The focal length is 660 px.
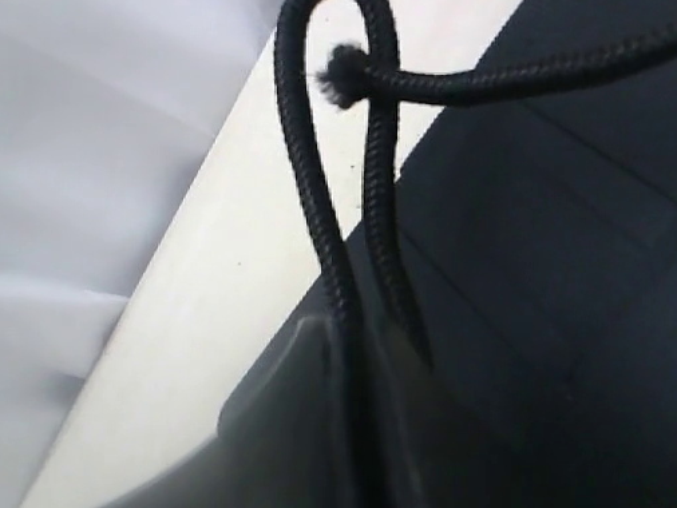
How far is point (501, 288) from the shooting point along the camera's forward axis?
166 millimetres

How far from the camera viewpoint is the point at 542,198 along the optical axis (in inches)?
6.44

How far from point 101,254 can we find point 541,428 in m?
0.332

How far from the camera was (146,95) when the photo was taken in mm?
392

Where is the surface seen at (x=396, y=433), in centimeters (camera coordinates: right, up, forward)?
(0.7, -2.1, 7.7)

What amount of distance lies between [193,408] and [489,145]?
23.8 cm

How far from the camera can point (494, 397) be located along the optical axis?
0.522 ft

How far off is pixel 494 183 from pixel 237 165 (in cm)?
24.5

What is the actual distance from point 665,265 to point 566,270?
22 millimetres

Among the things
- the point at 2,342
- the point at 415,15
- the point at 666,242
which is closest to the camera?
the point at 666,242

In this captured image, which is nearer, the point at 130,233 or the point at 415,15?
the point at 415,15

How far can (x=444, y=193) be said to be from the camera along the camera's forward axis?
0.186 m

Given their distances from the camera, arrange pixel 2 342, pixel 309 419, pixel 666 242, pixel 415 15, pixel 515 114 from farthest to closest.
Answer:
pixel 2 342 → pixel 415 15 → pixel 515 114 → pixel 666 242 → pixel 309 419

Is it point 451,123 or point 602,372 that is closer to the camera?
point 602,372

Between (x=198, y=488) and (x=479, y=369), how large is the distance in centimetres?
11.0

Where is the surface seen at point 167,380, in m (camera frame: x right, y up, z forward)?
(-0.095, -0.071, 0.378)

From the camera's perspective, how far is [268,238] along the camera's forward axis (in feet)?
1.150

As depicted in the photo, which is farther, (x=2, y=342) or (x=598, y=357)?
(x=2, y=342)

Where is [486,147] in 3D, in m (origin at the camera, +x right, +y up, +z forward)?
(0.041, 0.029, 0.180)

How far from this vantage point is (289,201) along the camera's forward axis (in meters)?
0.347

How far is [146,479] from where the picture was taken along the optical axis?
1.201ft

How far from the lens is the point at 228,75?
41.6 centimetres

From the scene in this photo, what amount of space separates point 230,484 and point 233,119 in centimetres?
37.0
